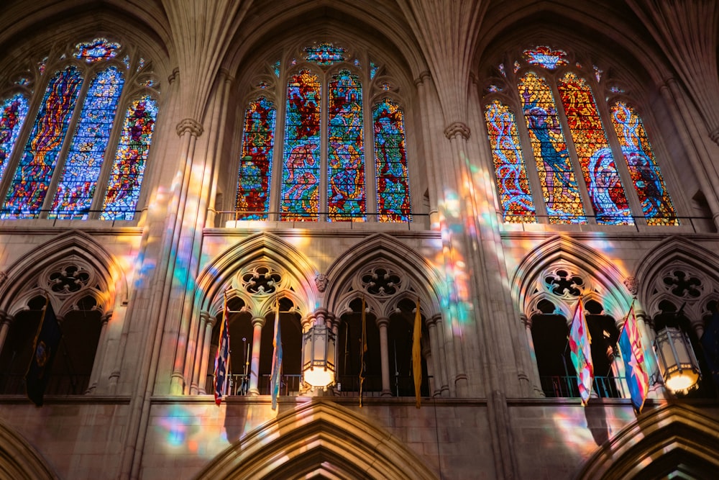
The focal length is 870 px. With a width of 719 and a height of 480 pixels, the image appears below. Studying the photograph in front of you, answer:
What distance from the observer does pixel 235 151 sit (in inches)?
709

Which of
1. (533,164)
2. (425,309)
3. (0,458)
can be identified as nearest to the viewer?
(0,458)

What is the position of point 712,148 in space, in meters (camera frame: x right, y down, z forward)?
(6.89, -1.79, 16.97)

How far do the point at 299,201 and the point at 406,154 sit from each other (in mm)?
2573

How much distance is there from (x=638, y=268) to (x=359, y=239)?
16.2 ft

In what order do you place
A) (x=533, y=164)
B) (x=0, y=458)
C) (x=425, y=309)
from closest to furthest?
1. (x=0, y=458)
2. (x=425, y=309)
3. (x=533, y=164)

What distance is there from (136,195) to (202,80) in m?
2.64

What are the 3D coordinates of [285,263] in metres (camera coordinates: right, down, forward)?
(-1.29, 0.42, 15.25)

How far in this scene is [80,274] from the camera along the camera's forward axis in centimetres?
1509

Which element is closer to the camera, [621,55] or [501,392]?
[501,392]

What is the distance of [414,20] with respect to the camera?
61.0 ft

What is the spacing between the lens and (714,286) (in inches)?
598

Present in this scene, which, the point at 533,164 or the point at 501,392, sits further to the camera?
the point at 533,164

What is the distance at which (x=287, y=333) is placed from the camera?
54.9 feet

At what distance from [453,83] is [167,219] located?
6.40m

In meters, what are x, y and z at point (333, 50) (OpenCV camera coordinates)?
(-0.61, -4.41, 20.16)

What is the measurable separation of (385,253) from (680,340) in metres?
5.11

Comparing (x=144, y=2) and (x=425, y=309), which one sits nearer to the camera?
(x=425, y=309)

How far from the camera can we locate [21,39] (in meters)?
19.6

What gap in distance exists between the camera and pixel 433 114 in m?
17.5

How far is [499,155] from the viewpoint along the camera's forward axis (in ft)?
59.7

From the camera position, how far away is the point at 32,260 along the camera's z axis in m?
15.0

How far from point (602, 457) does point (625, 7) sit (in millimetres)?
11084
